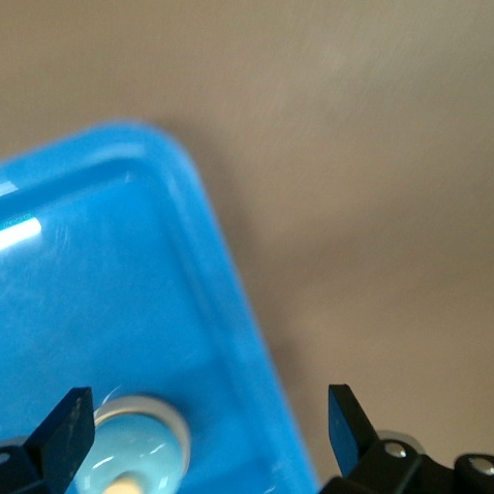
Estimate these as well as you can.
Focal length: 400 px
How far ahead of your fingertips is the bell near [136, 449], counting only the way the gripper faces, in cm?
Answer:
4.6
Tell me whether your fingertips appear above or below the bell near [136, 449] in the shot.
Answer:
above
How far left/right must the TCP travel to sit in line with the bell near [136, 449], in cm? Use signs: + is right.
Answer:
-4.3
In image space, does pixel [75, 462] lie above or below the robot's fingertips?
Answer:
below
